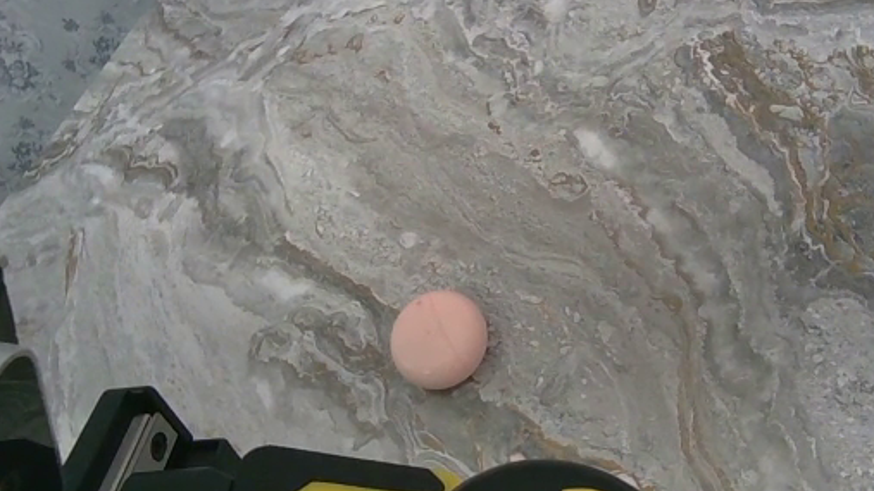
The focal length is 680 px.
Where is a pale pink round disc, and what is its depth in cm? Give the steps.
Position in the image: (438, 338)
Edges: (416, 385), (461, 295)
Span in pixels = √((461 − 416)² + (385 − 295)²) = 101 px
True span ≈ 4.8 cm
Depth = focal length × true span / span in pixels = 680 × 4.8 / 101 = 32.3 cm
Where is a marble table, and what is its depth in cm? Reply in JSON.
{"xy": [780, 205], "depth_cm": 31.6}
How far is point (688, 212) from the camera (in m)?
0.330
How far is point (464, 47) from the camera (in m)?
0.425
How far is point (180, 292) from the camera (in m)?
0.421
